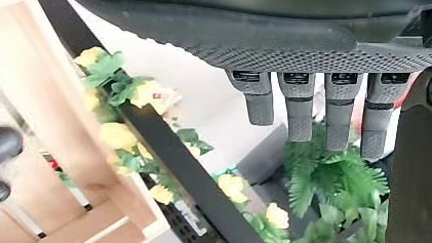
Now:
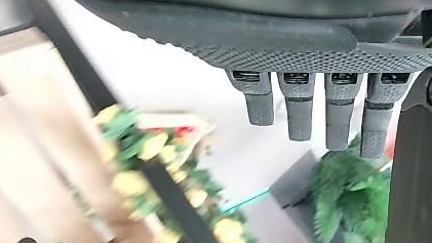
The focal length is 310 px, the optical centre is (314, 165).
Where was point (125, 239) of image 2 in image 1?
[101, 205]
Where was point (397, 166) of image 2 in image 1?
on the gripper
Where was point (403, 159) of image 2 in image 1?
on the gripper
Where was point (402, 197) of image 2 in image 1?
on the gripper
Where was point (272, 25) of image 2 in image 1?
on the gripper
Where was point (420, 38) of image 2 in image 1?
on the gripper
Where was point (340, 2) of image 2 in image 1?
on the gripper
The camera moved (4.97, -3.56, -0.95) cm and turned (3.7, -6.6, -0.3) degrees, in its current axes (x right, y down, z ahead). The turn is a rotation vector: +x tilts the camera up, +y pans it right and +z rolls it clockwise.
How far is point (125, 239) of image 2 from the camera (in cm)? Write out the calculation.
Match in image 1: (101, 205)
Lens distortion: small
With the camera's turn undone = (101, 205) rotated by (-3.7, 6.6, 0.3) degrees = (148, 221)
Shift in x = 148 - 125 = 23 px
Pixels from centre = 148 - 314 = -166 px
Depth = (focal length * move right - pixels from centre * move ahead) / shift = (310 * 4.97 - (-166) * (-0.95)) / 23 = (1540.7 - 157.7) / 23 = 1383 / 23 = 60.1 cm
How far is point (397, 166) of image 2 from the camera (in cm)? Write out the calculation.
Match in image 1: it moves with the camera, so can't triangulate
Estimated depth ≈ 8.7 cm
